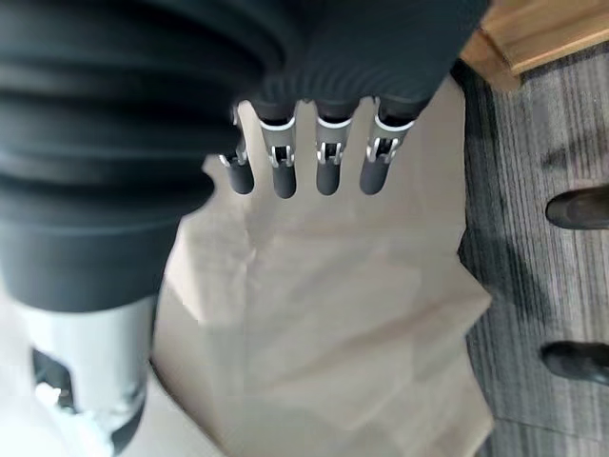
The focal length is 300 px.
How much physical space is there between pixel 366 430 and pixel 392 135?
10.26 inches

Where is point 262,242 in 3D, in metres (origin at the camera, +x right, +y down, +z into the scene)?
(-0.022, -0.001, 0.228)

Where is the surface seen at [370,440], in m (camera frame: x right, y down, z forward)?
(0.073, 0.179, 0.273)

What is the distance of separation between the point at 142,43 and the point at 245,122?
0.632 ft

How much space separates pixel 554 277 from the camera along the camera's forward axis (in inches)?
18.86

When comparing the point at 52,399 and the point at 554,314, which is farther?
the point at 554,314

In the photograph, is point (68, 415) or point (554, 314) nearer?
point (68, 415)

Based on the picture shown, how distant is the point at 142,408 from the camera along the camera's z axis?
7.3 centimetres

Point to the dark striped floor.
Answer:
(533, 181)

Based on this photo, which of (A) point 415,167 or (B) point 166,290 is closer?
(B) point 166,290

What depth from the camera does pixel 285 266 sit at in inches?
9.39

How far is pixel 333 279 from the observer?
0.265 metres

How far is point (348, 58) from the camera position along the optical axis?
0.067 meters

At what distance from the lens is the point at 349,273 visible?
10.87 inches

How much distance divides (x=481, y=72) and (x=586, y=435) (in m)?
0.594

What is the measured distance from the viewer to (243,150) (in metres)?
0.142

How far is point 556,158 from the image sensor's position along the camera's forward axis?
0.458 metres

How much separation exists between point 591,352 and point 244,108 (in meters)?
0.612
